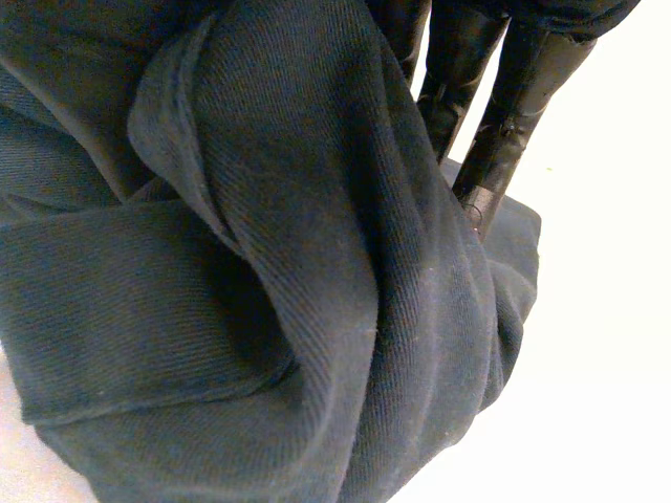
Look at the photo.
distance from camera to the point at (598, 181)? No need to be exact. Close to 0.52 m.
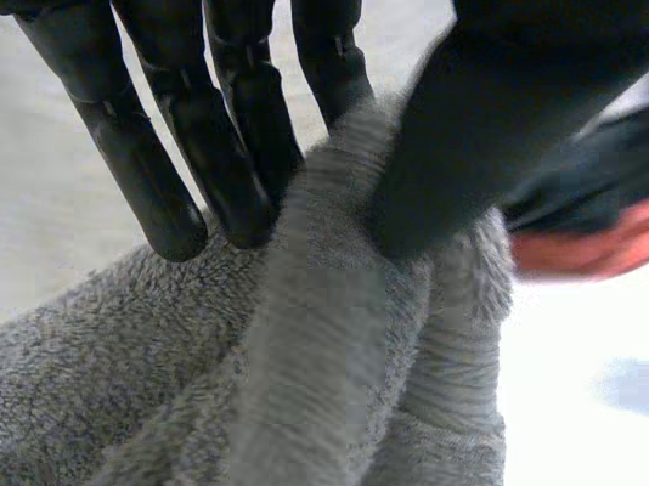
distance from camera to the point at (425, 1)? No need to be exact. Close to 1.02 m.
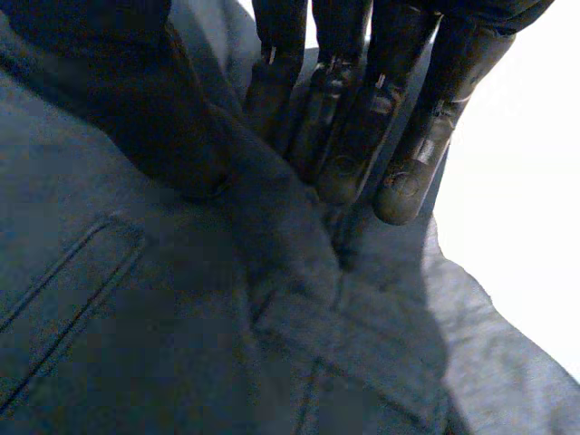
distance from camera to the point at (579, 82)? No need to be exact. Close to 0.47 m.
